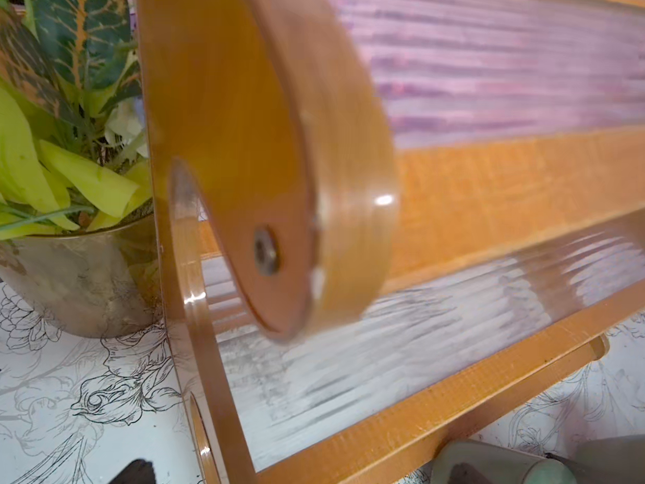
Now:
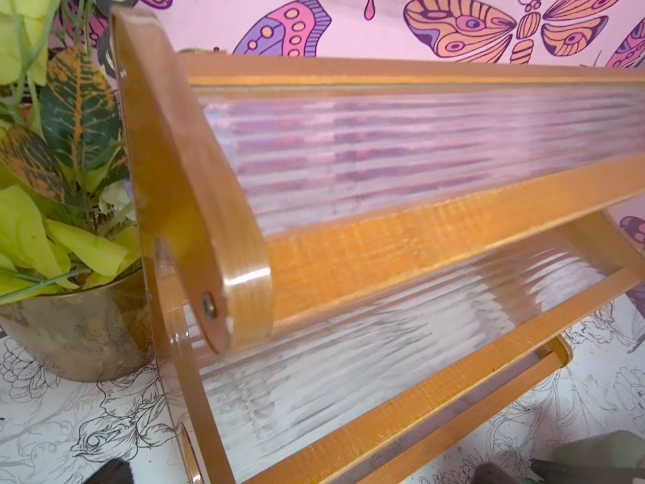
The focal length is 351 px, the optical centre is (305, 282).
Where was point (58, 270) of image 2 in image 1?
[54, 205]
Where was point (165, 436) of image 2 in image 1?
[171, 400]
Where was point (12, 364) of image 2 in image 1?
[10, 312]
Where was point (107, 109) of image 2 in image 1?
[116, 14]
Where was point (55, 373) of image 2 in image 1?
[55, 326]
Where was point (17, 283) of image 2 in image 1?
[6, 218]
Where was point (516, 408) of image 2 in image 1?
[543, 399]
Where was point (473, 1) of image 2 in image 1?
out of view
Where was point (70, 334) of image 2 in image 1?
[70, 284]
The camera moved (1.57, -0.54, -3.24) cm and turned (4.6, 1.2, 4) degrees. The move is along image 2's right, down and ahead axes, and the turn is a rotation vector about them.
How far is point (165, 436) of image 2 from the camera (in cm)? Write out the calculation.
Match in image 1: (171, 400)
Lens distortion: small, but non-square pixels can throw off triangulation
Depth ≈ 31.9 cm
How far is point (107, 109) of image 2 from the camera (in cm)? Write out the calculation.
Match in image 1: (116, 14)
Lens distortion: small, but non-square pixels can throw off triangulation
Depth ≈ 20.2 cm
